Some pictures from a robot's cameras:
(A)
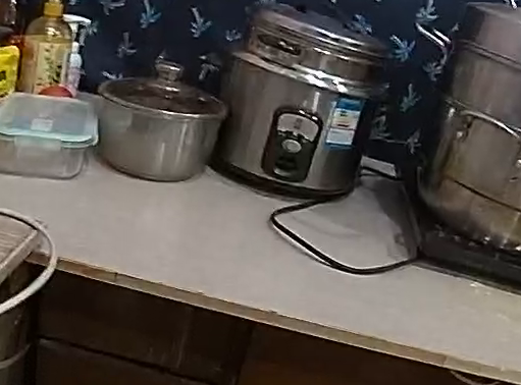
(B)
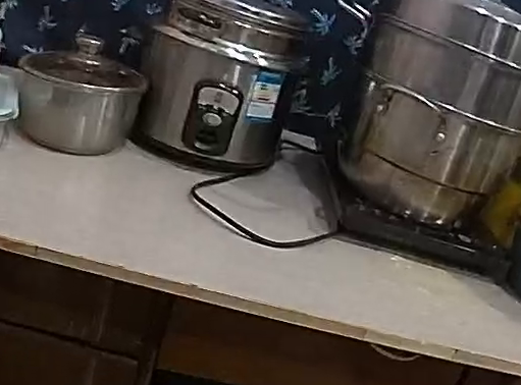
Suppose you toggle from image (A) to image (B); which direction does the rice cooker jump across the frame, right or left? Left
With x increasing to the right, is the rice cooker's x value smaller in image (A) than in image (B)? No
